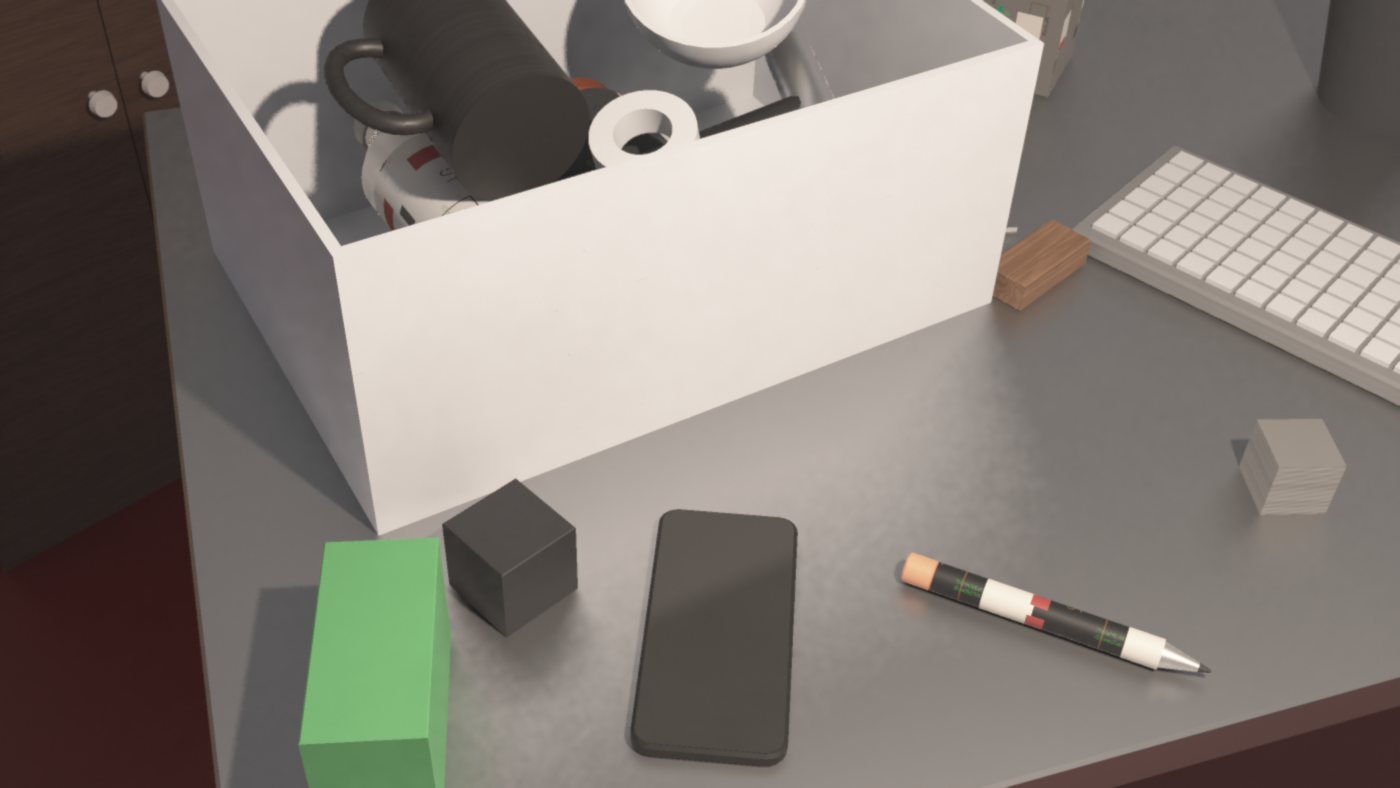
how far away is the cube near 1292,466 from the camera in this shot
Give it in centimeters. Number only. 75.3
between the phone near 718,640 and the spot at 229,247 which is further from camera spot at 229,247
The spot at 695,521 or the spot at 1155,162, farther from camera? spot at 1155,162
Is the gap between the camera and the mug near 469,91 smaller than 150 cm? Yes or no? Yes
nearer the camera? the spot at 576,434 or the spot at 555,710 spot at 555,710
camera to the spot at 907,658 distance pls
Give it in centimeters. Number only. 70.1
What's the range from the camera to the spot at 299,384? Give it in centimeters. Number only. 80.1
